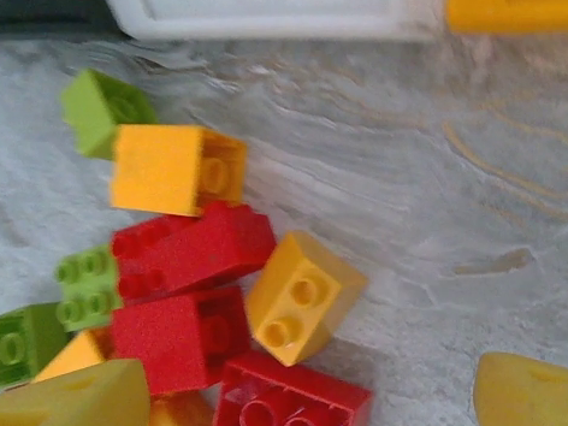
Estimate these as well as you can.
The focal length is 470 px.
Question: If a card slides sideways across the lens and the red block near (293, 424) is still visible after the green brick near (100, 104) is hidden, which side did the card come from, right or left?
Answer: Left.

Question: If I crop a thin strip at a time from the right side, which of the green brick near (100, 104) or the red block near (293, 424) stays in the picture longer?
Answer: The green brick.

